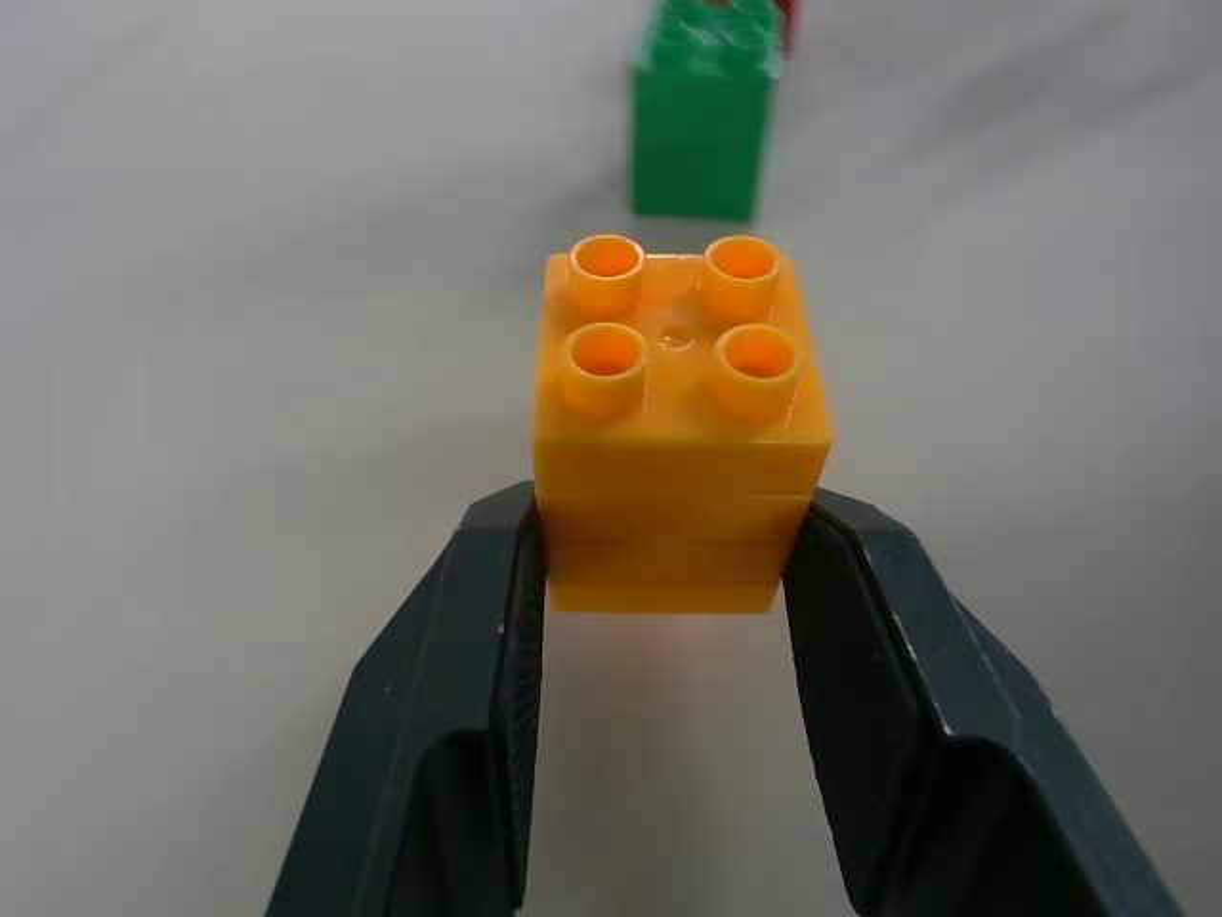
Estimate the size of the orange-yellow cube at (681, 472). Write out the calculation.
Actual size: about 4.6 cm
Endpoints: (680, 610), (684, 257)
Size in the image = sqrt((684 - 680)^2 + (610 - 257)^2) = 353 px
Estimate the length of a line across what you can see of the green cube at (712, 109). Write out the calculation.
Actual size: about 3.1 cm
Endpoints: (634, 109), (768, 109)
Size in the image = 768 - 634 = 134 px
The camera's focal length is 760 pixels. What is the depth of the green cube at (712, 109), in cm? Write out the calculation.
Distance from the camera = focal length * actual size / size in the image = 760 * 3.1 / 134 = 17.6 cm
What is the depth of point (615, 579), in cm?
9.7
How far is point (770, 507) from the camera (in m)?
0.087
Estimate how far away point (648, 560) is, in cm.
9.5
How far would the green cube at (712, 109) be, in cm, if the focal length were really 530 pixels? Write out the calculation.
Distance from the camera = focal length * actual size / size in the image = 530 * 3.1 / 134 = 12.3 cm
